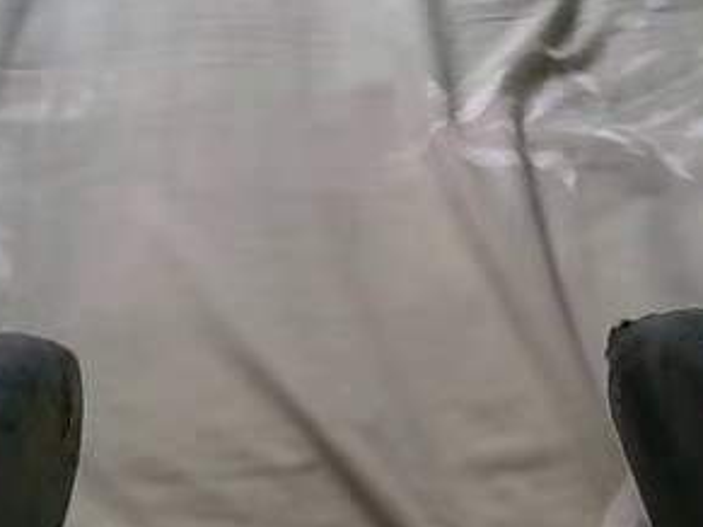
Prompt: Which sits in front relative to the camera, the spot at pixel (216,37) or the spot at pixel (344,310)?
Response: The spot at pixel (344,310).

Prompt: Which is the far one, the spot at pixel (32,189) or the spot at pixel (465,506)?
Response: The spot at pixel (32,189).

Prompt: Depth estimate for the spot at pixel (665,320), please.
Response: 0.096 m.

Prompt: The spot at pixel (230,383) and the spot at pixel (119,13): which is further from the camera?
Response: The spot at pixel (119,13).

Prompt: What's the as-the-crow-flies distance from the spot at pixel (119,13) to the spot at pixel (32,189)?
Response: 0.138 m.

